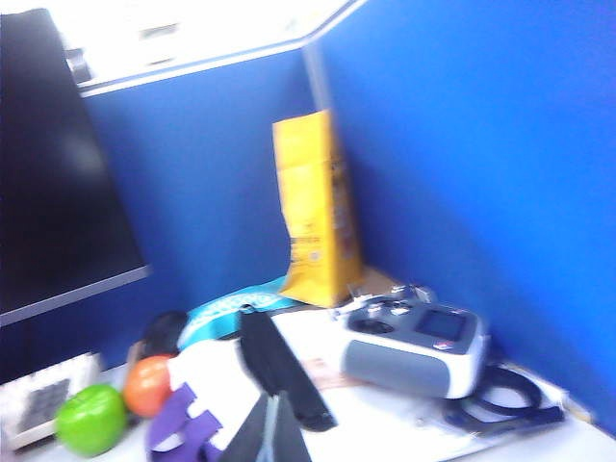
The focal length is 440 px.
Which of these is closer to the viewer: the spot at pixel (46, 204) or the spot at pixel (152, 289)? The spot at pixel (46, 204)
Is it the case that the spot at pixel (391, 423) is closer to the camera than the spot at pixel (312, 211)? Yes
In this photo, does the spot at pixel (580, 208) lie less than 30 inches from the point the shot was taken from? Yes
